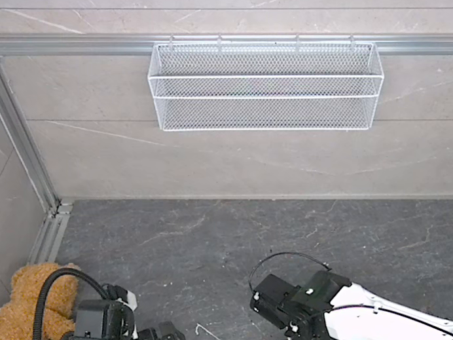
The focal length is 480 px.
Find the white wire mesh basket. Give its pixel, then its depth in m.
(212, 92), 0.902 m
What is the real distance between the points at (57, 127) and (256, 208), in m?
0.508
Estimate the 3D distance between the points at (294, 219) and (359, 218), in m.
0.164
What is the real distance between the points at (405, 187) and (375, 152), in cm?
14.8
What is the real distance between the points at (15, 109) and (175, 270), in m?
0.495
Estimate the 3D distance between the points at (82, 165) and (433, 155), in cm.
86.9
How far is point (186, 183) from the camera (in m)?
1.242
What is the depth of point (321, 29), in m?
0.932
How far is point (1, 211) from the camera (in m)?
1.030
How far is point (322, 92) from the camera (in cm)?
90.2
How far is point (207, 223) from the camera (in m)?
1.190
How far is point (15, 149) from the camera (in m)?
1.102
